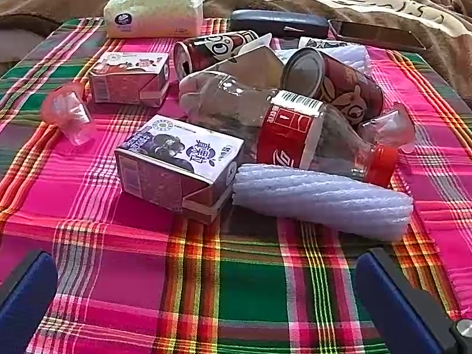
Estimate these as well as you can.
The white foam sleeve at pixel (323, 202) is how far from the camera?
208 millimetres
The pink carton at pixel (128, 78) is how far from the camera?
328 millimetres
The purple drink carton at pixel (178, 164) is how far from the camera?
218 millimetres
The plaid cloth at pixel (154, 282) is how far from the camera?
188 millimetres
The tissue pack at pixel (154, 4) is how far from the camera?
475 millimetres
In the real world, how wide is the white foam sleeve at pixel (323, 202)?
32 millimetres
